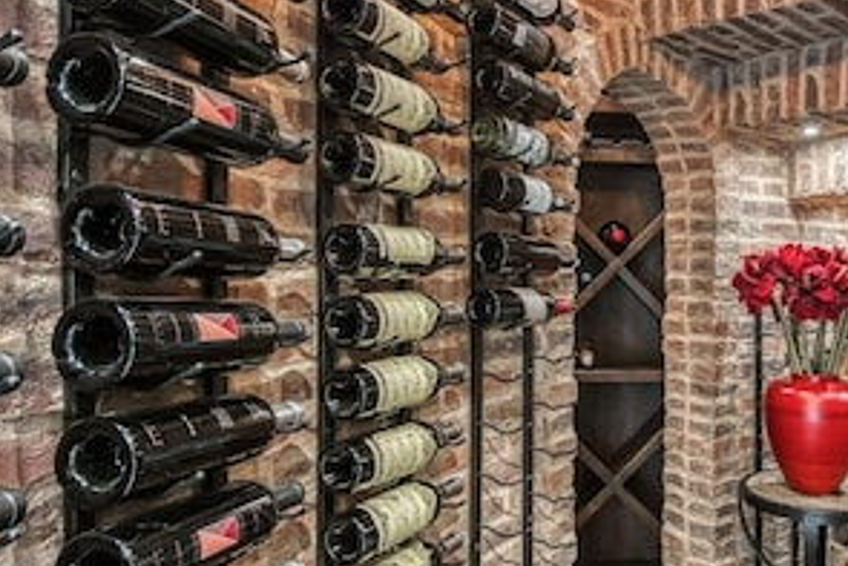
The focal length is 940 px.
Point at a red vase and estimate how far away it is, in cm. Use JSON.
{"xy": [814, 429], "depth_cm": 193.7}
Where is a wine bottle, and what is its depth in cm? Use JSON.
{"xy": [159, 104], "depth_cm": 85.5}
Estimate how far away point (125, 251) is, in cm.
83.8
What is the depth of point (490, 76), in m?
1.426
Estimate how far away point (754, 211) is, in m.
2.305
